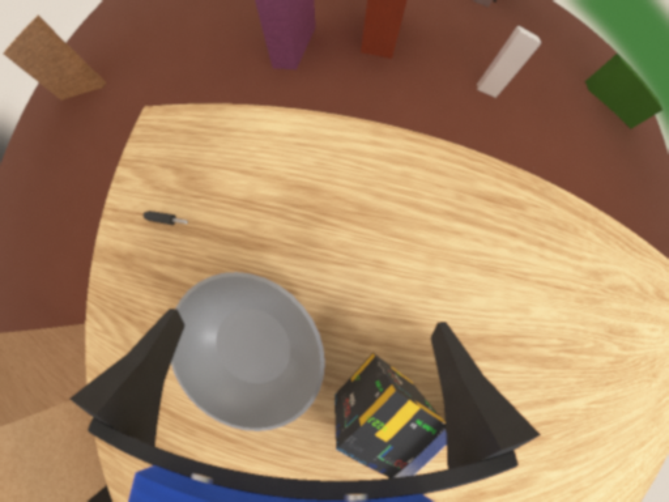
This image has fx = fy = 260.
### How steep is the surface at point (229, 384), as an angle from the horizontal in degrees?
41

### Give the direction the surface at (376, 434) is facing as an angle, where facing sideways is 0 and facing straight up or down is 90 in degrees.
90

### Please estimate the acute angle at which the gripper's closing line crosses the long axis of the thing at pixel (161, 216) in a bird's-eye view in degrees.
8

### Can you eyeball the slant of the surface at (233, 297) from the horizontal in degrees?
46

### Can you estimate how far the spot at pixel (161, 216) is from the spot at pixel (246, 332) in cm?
13.9

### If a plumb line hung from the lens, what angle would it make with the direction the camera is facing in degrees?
7

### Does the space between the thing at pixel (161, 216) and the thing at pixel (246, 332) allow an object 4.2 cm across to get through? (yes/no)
yes

